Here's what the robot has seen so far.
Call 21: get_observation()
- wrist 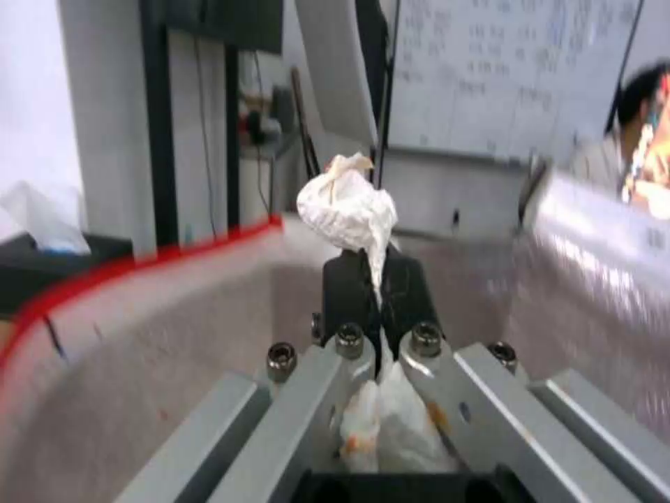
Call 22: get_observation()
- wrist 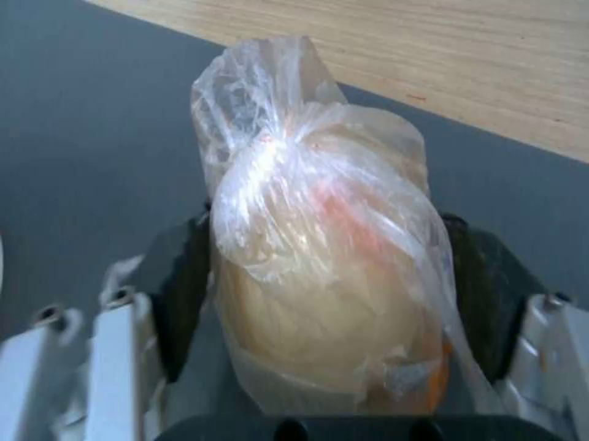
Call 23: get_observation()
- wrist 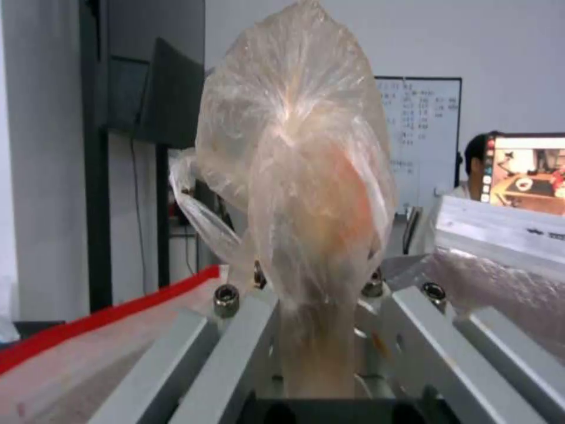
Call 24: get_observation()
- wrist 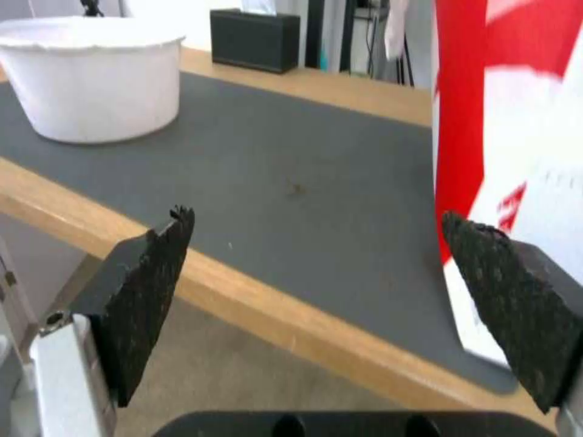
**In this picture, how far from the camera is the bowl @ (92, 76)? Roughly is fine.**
about 0.3 m

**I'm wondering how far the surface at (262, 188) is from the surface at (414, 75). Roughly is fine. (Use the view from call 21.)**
about 1.4 m

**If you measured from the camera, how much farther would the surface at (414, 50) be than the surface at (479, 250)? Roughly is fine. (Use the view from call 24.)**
about 2.5 m

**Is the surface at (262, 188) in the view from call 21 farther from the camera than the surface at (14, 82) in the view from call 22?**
yes

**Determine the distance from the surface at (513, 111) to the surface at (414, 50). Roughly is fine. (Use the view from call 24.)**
about 2.9 m

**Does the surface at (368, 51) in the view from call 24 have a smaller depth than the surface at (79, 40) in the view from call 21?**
no

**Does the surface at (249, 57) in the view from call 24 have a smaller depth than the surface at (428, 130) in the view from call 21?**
yes

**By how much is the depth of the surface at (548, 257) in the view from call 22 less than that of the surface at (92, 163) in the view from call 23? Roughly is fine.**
0.6 m

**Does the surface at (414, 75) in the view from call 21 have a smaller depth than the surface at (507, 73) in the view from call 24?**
no

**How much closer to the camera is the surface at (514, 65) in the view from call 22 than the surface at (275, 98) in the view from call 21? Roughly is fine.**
2.1 m

